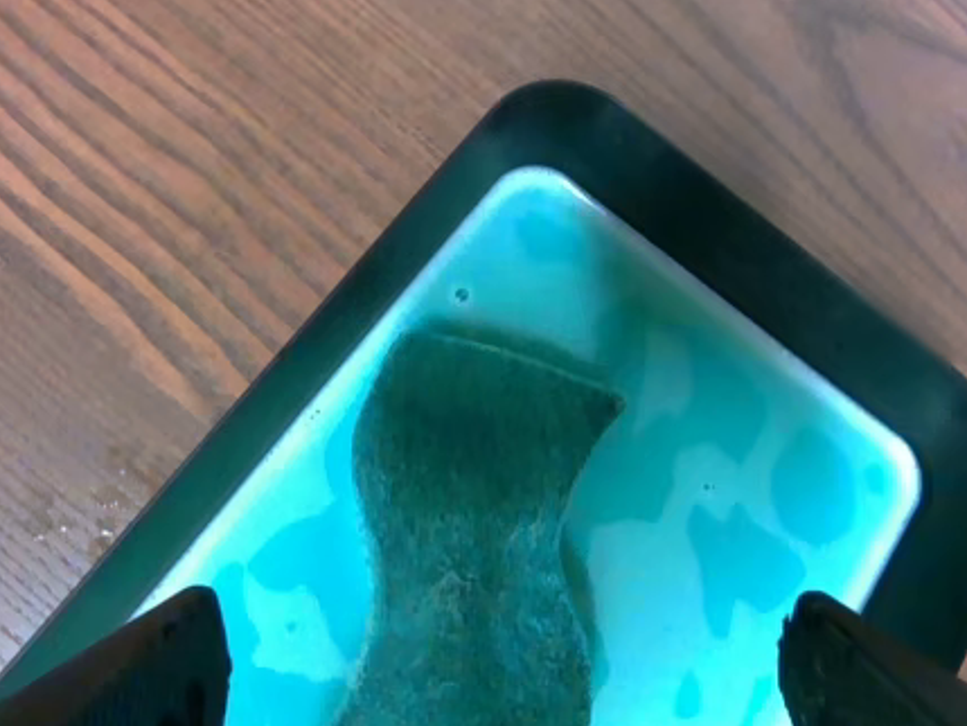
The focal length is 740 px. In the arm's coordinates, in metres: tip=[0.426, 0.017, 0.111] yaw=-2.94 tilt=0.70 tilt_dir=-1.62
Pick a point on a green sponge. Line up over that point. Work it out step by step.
Green sponge: pixel (483, 422)
Going straight down, the gripper lands at: (427, 584)
Error right in the picture ≈ 0.012 m
Error up in the picture ≈ 0.039 m
Picture right, in the arm's axes = (cos(yaw), sin(yaw)) = (cos(-2.94), sin(-2.94)) = (-0.980, -0.200)
Picture up, in the arm's axes = (-sin(yaw), cos(yaw)) = (0.200, -0.980)
Move = error right * picture right + error up * picture up = 0.012 * (-0.980, -0.200) + 0.039 * (0.200, -0.980) = (-0.004, -0.041) m
Target = tip + move = (0.426, 0.017) + (-0.004, -0.041) = (0.422, -0.024) m
Length of the move = sqrt((-0.004)^2 + (-0.041)^2) = 0.041 m
Lined up to begin with (within 0.02 m)? 0.041 >= 0.02, so no
